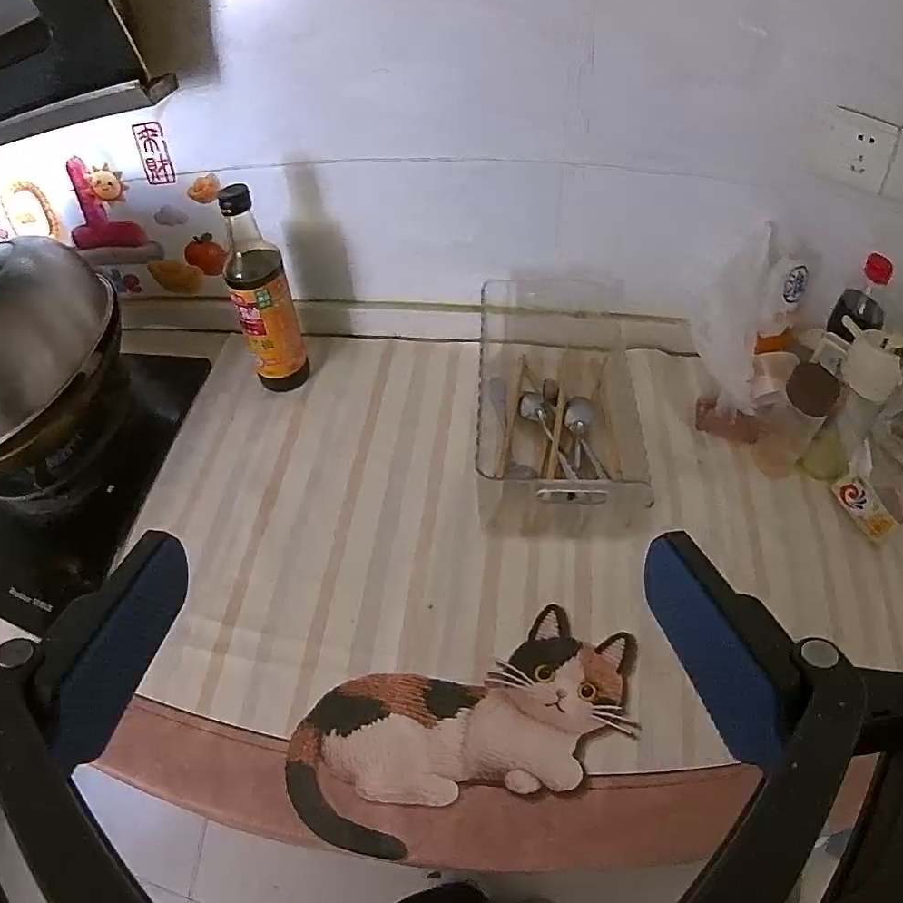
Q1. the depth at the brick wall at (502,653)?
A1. can't see any brick wall

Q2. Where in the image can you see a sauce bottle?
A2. (263,310)

